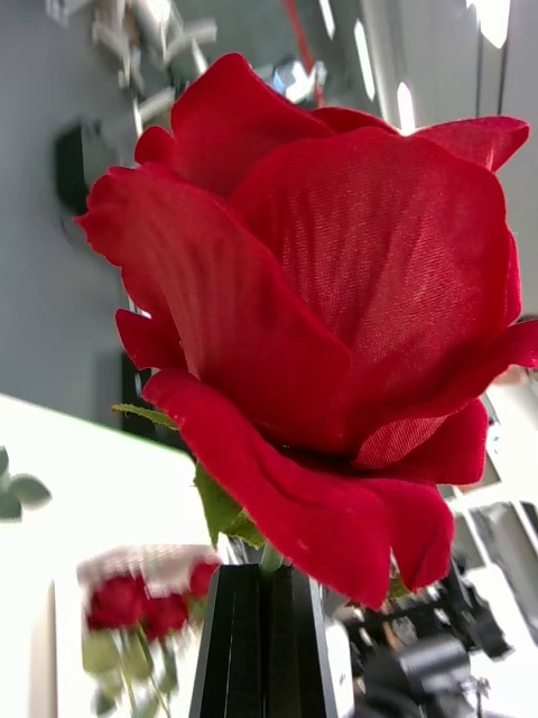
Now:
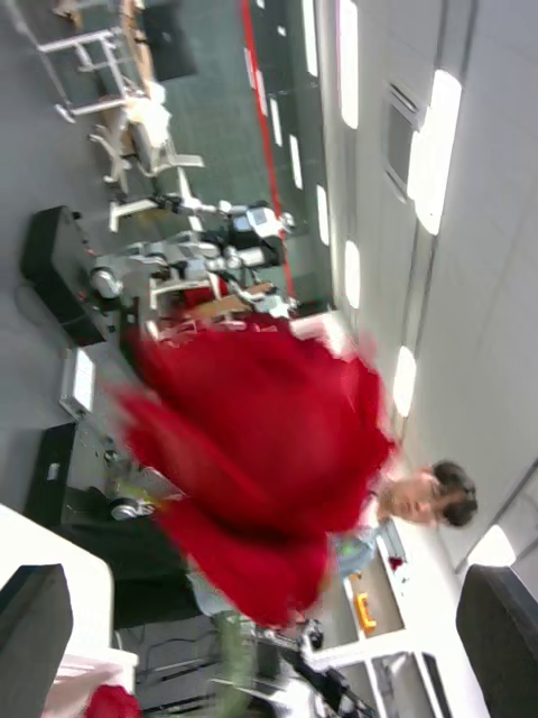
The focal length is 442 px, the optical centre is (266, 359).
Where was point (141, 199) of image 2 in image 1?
[160, 89]
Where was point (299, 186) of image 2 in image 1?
[332, 32]
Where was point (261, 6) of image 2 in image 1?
out of view
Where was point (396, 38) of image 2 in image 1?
out of view
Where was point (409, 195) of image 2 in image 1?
[468, 4]
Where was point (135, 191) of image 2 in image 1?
[151, 83]
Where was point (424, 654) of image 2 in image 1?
[522, 503]
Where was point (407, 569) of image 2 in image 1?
[499, 428]
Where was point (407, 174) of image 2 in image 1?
out of view
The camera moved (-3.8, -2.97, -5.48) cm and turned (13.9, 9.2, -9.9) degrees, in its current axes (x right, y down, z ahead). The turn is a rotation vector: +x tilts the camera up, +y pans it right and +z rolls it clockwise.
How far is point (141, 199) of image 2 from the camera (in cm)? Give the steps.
Same point in image 1: (160, 89)
Lens distortion: small
With the camera's turn undone = (160, 89) rotated by (-13.9, -9.2, 9.9) degrees = (135, 193)
Parallax in x = 135 - 141 = -6 px, too small to triangulate
Estimated depth ≈ 439.4 cm
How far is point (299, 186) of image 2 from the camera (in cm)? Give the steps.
Same point in image 1: (332, 32)
Lens distortion: too large to triangulate
Estimated depth ≈ 591.8 cm
